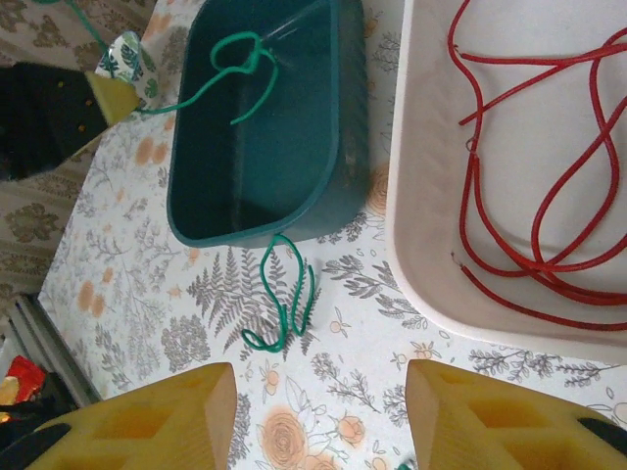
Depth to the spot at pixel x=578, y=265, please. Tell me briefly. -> Roughly 17.2 cm.
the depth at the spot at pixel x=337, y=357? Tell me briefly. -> About 26.0 cm from the camera.
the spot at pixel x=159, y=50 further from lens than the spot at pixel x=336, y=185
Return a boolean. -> true
